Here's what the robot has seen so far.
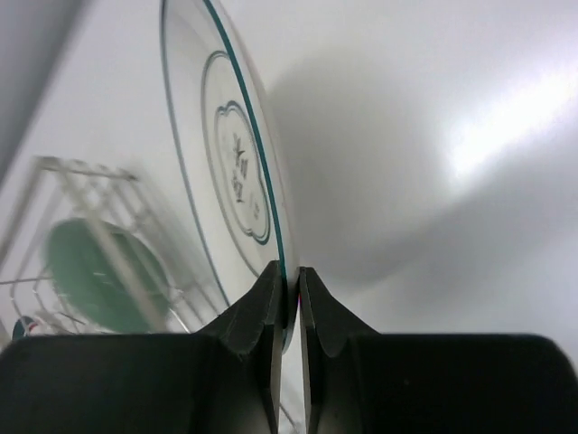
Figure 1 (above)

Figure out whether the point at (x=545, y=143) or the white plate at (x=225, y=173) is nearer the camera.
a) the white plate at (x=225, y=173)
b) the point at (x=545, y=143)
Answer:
a) the white plate at (x=225, y=173)
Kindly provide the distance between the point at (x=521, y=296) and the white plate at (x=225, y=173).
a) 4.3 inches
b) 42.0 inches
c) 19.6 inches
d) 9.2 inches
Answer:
d) 9.2 inches
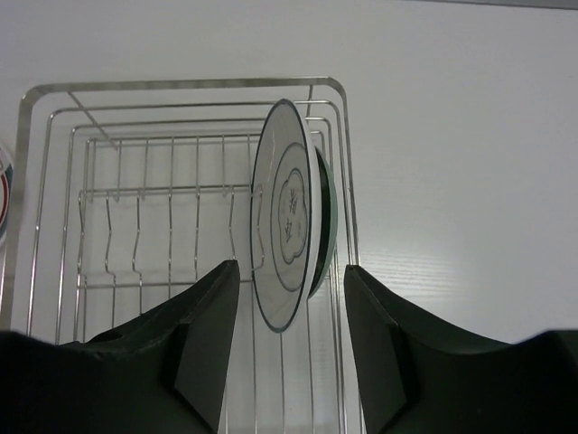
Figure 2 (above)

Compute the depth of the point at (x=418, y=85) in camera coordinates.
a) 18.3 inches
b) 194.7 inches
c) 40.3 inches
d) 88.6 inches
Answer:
a) 18.3 inches
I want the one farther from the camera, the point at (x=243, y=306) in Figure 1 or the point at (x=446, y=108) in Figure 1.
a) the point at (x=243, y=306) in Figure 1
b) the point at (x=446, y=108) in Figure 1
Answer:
b) the point at (x=446, y=108) in Figure 1
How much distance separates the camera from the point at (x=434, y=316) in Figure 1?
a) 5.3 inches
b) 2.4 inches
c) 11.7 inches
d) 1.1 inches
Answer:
c) 11.7 inches
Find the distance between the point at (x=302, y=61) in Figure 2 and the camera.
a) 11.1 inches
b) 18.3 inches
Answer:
b) 18.3 inches
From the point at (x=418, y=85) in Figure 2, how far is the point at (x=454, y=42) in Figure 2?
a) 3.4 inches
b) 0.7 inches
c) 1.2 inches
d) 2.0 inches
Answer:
a) 3.4 inches
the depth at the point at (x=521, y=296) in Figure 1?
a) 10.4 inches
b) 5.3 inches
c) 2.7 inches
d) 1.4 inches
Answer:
a) 10.4 inches
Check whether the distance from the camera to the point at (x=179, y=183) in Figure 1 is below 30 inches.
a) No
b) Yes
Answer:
b) Yes
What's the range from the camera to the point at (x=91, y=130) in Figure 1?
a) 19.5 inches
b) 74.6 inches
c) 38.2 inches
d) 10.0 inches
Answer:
a) 19.5 inches
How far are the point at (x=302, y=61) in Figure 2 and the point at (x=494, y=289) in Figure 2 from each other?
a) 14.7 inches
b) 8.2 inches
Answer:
a) 14.7 inches
